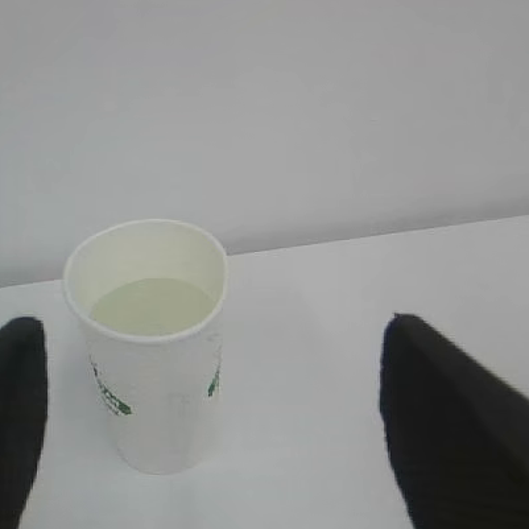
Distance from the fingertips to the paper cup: 16 centimetres.
